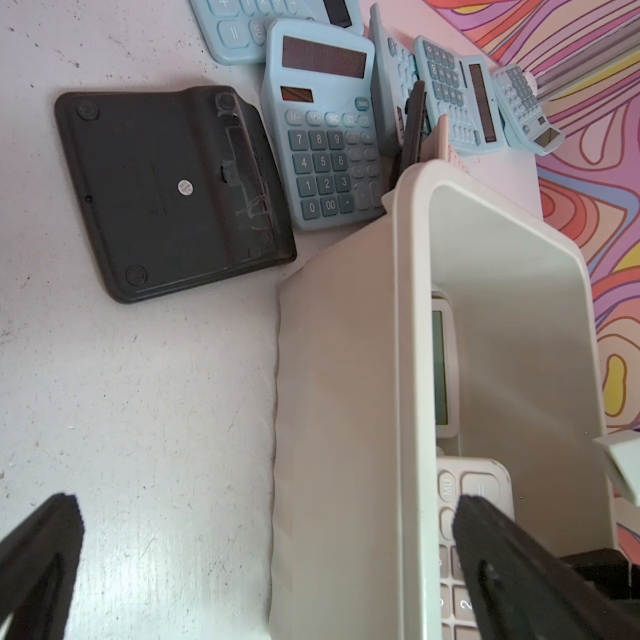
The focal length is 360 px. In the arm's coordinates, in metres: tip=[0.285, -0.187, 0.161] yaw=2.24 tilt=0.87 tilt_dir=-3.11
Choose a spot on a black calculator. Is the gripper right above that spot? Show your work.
Black calculator: pixel (159, 188)
Where the gripper would land: (144, 446)
Offset right in the picture ≈ -0.006 m (measured in the arm's xy plane; from this camera angle, the point appears right of the landing spot)
Offset up in the picture ≈ 0.145 m
Picture right, in the arm's axes = (cos(yaw), sin(yaw)) = (cos(2.24), sin(2.24)) = (-0.620, 0.784)
Picture up, in the arm's axes = (-sin(yaw), cos(yaw)) = (-0.784, -0.620)
Move = offset right × picture right + offset up × picture up = -0.006 × (-0.620, 0.784) + 0.145 × (-0.784, -0.620) = (-0.110, -0.095) m
Goal = tip + move = (0.285, -0.187) + (-0.110, -0.095) = (0.175, -0.282) m
Distance to move = √((-0.110)² + (-0.095)²) = 0.145 m
Lined up (within 0.02 m)? 0.145 ≥ 0.02, so no
